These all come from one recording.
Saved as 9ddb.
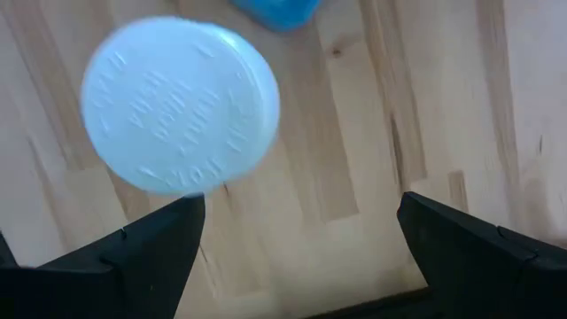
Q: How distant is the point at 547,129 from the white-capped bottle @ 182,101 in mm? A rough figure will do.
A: about 274 millimetres
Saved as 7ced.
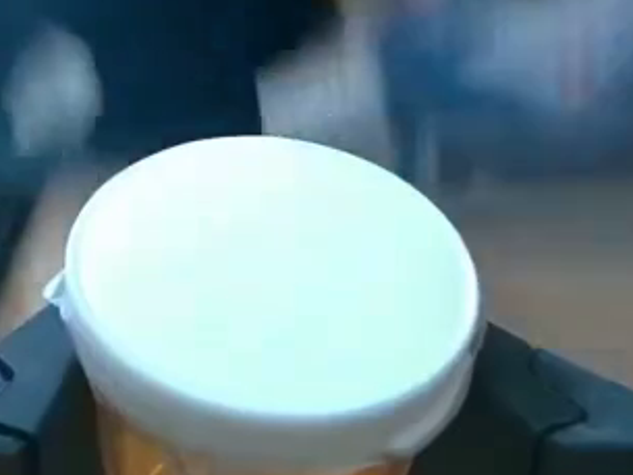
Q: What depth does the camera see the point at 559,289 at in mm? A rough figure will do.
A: about 356 millimetres
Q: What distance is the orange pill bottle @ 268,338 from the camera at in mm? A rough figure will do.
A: about 70 millimetres
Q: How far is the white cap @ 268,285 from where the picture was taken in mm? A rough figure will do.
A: about 75 millimetres
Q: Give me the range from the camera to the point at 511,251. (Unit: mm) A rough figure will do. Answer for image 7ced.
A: about 375 millimetres
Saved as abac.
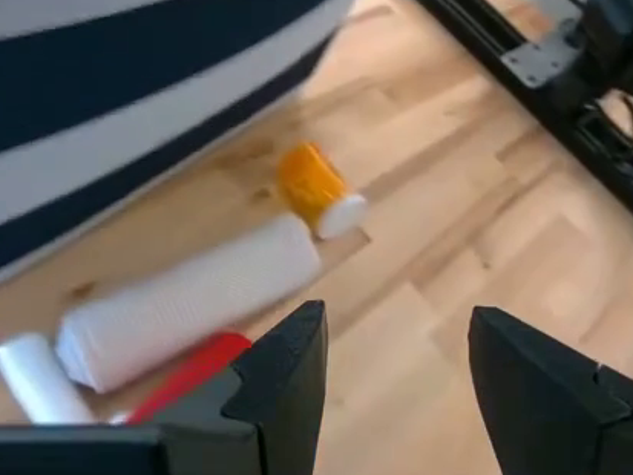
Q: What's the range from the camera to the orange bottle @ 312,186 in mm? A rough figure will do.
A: about 390 millimetres
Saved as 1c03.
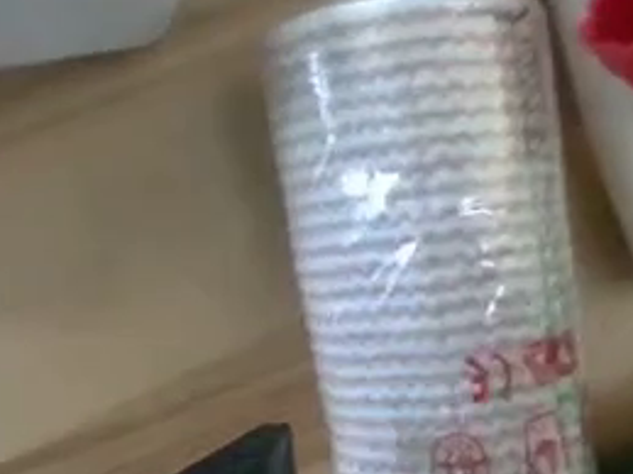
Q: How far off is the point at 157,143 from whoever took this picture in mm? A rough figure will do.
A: about 150 millimetres
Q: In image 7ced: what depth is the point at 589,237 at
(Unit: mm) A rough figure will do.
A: about 355 millimetres
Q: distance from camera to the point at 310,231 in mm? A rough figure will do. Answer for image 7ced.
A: about 82 millimetres
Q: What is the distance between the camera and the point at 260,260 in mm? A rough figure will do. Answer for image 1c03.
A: about 152 millimetres
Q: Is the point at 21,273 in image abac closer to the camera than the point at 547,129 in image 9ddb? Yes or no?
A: no
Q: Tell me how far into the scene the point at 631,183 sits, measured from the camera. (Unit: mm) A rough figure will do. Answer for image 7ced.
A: about 351 millimetres
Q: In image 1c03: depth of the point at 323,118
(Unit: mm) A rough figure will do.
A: about 129 millimetres
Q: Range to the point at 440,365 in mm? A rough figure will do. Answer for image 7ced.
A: about 70 millimetres
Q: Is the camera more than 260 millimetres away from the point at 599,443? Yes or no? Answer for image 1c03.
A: no
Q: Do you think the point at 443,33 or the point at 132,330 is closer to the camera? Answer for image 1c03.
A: the point at 443,33
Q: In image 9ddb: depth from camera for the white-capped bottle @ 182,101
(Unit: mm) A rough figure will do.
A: about 76 millimetres
